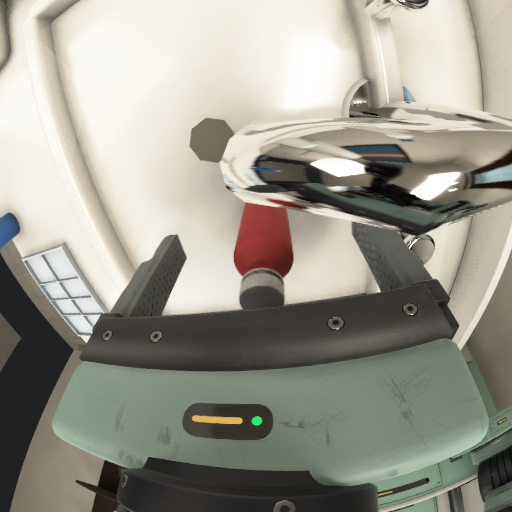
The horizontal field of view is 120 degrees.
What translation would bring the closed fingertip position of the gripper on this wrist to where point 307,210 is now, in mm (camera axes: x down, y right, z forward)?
(4, 7, -99)

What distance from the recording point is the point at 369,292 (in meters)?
0.237

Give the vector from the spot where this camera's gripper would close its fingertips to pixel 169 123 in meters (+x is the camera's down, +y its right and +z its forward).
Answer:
(-0.085, -0.070, 0.007)

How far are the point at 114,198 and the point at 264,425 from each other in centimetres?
22.1

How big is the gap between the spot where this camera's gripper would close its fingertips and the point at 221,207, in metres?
0.062

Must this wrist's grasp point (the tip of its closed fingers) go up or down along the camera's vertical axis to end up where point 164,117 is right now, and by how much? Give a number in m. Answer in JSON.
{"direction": "up", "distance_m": 0.090}

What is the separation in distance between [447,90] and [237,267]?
22.9cm

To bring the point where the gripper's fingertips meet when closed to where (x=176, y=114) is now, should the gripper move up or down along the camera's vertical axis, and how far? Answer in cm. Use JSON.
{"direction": "up", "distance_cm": 9.0}

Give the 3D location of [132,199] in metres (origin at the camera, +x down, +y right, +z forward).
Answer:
(-0.050, -0.110, 0.195)

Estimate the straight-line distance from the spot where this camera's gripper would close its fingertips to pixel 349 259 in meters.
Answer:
0.110

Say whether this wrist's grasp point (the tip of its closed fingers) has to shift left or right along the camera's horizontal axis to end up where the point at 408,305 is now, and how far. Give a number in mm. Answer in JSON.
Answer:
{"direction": "right", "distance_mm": 35}

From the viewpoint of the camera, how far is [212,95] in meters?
0.147

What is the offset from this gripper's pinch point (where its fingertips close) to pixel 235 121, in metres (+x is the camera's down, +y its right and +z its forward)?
(-0.082, -0.020, 0.006)

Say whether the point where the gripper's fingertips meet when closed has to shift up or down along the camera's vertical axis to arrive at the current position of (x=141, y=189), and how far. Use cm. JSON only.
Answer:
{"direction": "up", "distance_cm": 4.3}

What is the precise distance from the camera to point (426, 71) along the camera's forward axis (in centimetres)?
12.6

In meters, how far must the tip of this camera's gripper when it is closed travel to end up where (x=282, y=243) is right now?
0.034

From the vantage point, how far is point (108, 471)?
3.138 ft

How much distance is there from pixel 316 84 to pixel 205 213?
13.5cm

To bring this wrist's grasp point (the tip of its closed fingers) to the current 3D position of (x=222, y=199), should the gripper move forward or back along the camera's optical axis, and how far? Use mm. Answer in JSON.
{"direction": "forward", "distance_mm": 42}

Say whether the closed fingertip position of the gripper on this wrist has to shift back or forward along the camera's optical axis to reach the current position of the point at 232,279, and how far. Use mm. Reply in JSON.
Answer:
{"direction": "forward", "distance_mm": 89}
